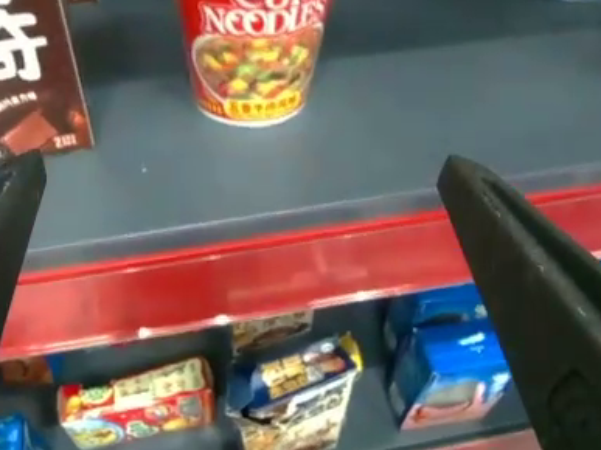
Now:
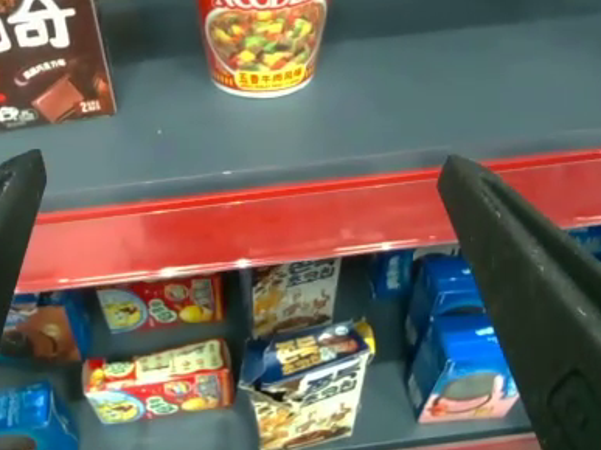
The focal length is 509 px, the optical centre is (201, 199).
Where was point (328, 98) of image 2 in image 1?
[322, 126]
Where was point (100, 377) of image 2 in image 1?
[76, 405]
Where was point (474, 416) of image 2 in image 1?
[454, 421]
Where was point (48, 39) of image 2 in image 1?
[17, 71]
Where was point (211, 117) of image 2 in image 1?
[200, 150]
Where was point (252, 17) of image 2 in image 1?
[246, 45]
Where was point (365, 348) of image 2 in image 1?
[352, 366]
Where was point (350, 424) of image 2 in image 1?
[334, 436]
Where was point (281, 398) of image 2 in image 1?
[269, 422]
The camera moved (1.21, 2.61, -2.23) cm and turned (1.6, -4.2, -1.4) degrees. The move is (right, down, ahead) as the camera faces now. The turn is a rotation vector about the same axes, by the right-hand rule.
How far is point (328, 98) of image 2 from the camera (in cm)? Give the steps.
Match in image 1: (322, 126)
Lens distortion: small
Without the rotation = (322, 126) rotated by (-1.6, 4.2, 1.4) degrees = (363, 143)
Shift in y = 143 − 98 = 45 px
Pixels from centre = 143 − 199 = -56 px
Depth = (focal length × move down − pixels from centre × move ahead) ÷ shift = (509 × 2.61 − (-56) × (-2.23)) ÷ 45 = (1328.49 − 124.88) ÷ 45 = 1203.61 ÷ 45 = 26.7 cm
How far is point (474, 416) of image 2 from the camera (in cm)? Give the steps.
Match in image 1: (454, 421)
Lens distortion: small
Without the rotation = (454, 421) rotated by (-1.6, 4.2, 1.4) degrees = (500, 455)
Shift in y = 455 − 416 = 39 px
Pixels from centre = 455 − 199 = 256 px
Depth = (focal length × move down − pixels from centre × move ahead) ÷ shift = (509 × 2.61 − 256 × (-2.23)) ÷ 39 = (1328.49 − (-570.88)) ÷ 39 = 1899.37 ÷ 39 = 48.7 cm
